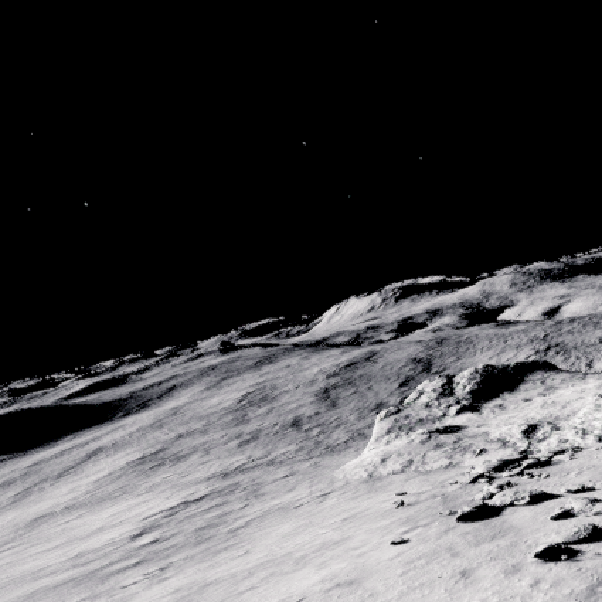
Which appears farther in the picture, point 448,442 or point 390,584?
point 448,442

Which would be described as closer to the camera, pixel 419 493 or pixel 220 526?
pixel 419 493

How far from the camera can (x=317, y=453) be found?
43.1 m

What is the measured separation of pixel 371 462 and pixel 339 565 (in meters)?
18.6

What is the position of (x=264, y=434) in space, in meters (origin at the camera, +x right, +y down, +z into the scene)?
(-4.96, 18.42, 59.17)

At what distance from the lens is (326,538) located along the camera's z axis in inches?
636

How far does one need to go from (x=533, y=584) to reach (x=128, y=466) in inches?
2475

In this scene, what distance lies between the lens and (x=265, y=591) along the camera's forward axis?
1215cm

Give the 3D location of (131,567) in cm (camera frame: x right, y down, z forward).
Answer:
(-800, 1264, 1970)

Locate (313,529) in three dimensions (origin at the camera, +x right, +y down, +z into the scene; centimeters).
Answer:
(56, 997, 1842)

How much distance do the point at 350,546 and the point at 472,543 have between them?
4597 mm

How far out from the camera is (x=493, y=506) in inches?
561

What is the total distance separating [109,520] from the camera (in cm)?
3365

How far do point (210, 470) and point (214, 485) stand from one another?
25.7 ft

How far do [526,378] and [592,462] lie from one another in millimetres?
27929

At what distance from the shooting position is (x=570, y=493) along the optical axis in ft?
43.8

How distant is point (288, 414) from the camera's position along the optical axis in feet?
223

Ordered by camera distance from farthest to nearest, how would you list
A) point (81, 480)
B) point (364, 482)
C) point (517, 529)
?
point (81, 480) → point (364, 482) → point (517, 529)

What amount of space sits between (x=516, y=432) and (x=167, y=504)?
1034 inches

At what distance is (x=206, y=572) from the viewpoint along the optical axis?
15781 mm

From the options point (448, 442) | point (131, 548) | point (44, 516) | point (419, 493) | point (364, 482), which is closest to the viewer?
point (419, 493)

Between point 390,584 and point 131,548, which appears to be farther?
point 131,548

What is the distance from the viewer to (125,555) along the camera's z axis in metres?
22.2
